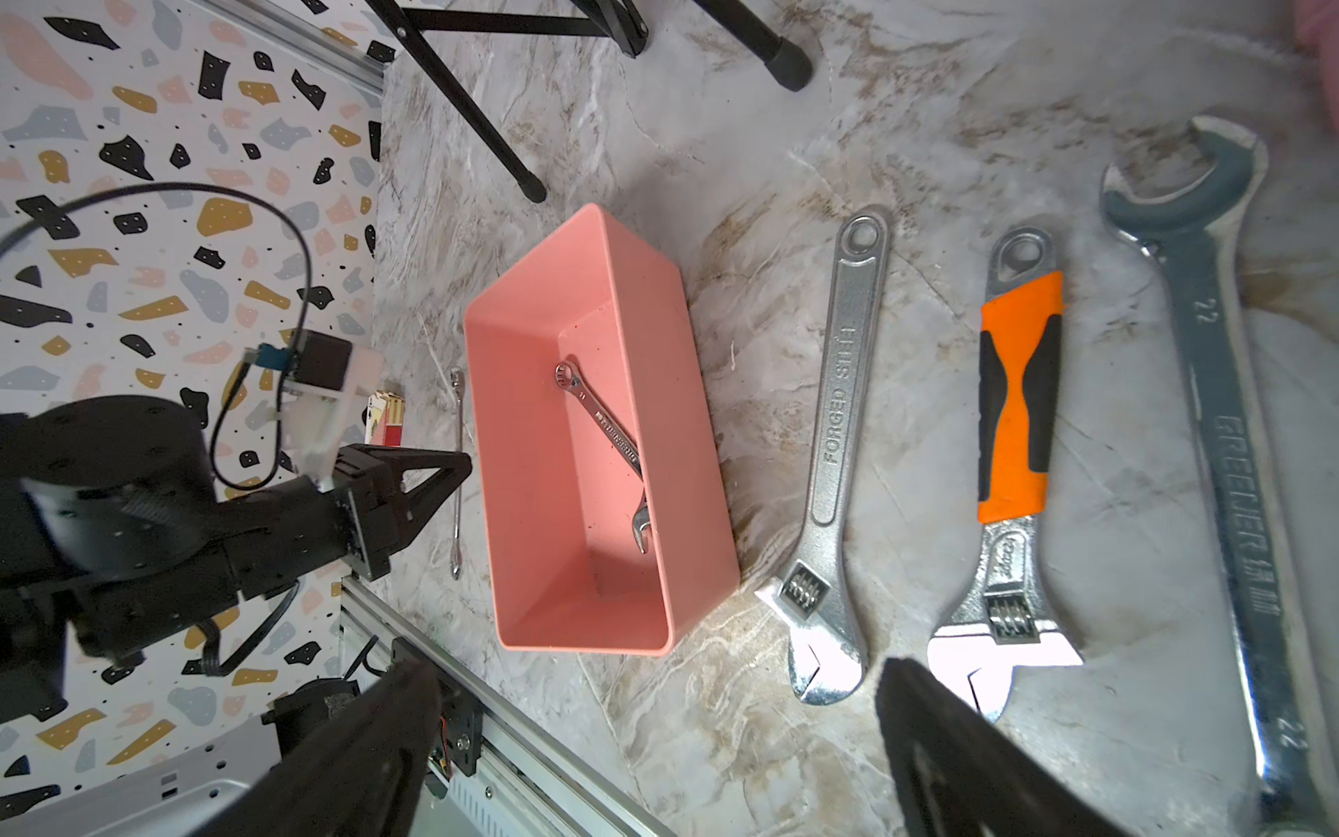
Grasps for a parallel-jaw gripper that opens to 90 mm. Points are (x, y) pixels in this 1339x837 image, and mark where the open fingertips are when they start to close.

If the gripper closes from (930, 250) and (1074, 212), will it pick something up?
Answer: No

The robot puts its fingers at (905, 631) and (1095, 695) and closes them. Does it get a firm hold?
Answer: No

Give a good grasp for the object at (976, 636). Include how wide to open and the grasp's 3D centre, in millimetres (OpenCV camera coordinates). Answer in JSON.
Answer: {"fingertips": [[950, 465], [1080, 488]], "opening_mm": 47, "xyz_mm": [157, 24, 209]}

